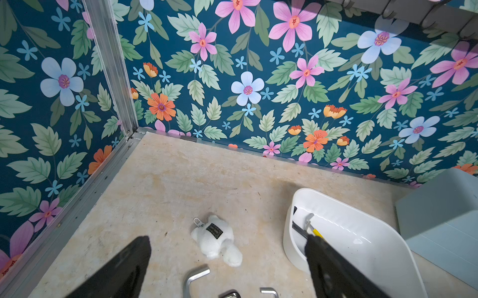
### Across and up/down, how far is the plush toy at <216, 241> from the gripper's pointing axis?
2.8 cm to the left and 19.2 cm down

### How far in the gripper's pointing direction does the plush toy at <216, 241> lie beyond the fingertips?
14.0 cm

